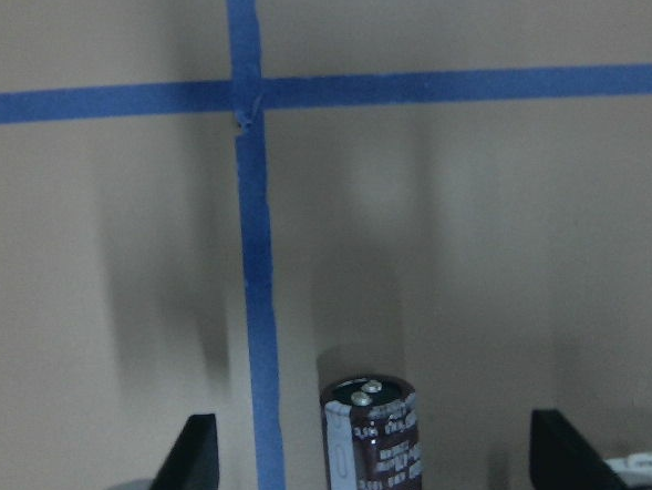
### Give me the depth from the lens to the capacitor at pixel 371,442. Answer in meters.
I'd say 0.150 m.

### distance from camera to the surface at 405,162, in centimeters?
Its depth is about 16.8 cm.

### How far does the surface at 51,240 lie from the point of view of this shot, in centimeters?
The surface at 51,240 sits about 17.1 cm away.

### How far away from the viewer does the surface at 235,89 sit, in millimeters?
Its depth is about 165 mm.

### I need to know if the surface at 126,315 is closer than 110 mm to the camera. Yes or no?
No

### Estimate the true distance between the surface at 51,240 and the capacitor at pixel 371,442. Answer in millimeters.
My estimate is 122 mm.

